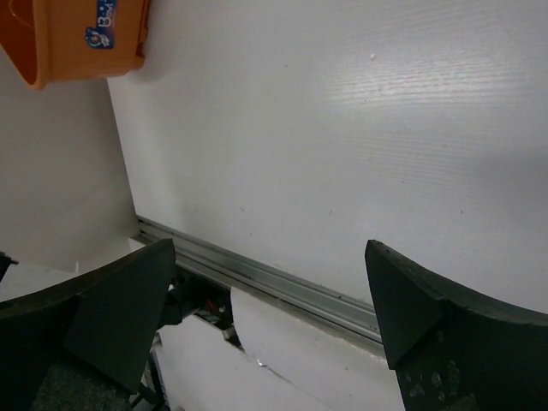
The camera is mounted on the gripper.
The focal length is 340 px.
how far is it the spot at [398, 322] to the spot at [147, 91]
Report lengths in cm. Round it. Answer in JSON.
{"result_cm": 62}
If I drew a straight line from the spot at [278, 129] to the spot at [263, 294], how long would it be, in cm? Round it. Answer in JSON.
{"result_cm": 28}
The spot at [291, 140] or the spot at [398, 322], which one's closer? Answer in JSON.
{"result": "spot at [398, 322]"}
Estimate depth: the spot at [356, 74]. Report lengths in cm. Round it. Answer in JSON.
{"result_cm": 33}
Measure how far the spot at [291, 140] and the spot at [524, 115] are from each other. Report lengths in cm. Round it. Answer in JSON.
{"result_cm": 24}
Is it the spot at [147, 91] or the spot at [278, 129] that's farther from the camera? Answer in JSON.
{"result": "spot at [147, 91]"}
